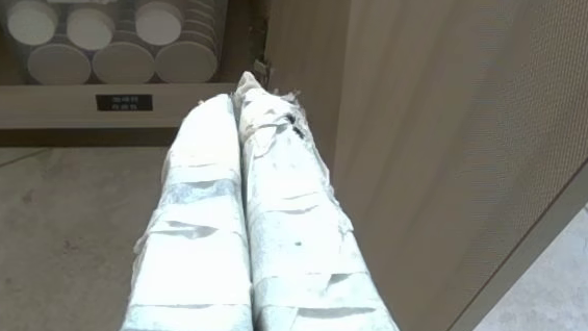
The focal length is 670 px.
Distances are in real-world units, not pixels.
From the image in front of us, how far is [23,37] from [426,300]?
1.890ft

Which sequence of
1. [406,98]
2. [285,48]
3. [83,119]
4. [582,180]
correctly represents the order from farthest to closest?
[83,119] > [285,48] > [406,98] > [582,180]

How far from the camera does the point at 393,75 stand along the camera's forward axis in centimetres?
42.0

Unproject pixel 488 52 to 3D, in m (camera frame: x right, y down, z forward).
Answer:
(0.085, -0.051, 0.316)

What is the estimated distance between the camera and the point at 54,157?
0.88 metres

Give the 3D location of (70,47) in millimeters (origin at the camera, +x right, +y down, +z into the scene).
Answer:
(-277, -146, 795)

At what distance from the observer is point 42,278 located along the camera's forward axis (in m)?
0.77

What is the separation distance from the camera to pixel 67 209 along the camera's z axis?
2.741 feet

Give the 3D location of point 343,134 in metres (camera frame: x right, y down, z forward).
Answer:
(0.035, -0.023, 0.516)

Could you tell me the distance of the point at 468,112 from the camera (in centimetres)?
34.2

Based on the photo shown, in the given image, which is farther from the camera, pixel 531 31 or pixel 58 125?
pixel 58 125

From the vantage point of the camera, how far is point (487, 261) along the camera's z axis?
34.9cm

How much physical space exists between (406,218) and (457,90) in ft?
0.37

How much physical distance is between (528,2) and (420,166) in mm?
138

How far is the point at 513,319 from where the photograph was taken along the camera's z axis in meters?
0.84

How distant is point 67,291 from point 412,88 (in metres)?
0.54

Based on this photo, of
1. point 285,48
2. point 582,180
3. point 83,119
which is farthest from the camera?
point 83,119

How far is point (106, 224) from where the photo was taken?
2.726 ft

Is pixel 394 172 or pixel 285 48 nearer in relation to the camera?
pixel 394 172

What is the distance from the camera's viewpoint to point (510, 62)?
30.1 cm

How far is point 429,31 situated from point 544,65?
0.327 ft

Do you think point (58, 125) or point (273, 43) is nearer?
point (273, 43)

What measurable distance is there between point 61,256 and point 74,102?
0.638ft
